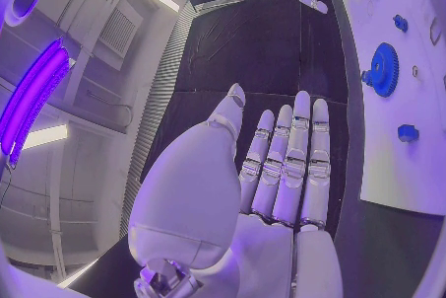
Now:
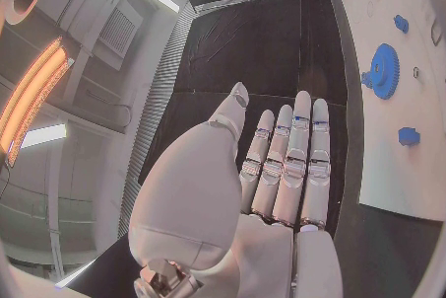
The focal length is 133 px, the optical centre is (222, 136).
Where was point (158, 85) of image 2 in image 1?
[158, 84]
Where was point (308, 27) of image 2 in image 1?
[308, 25]
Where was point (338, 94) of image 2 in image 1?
[338, 92]
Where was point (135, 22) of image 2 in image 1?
[135, 22]
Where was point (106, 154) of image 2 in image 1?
[108, 154]
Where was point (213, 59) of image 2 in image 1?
[213, 59]
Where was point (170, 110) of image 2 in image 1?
[171, 109]
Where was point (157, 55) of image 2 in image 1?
[157, 55]
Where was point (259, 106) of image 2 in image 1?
[259, 105]
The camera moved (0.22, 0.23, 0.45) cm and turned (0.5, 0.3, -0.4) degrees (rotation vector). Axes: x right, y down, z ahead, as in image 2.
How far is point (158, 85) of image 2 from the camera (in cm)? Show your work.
Match in image 1: (158, 84)
Lens distortion: too large to triangulate
Depth ≈ 137.1 cm
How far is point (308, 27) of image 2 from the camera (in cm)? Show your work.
Match in image 1: (308, 25)
Lens distortion: too large to triangulate
Depth ≈ 68.9 cm
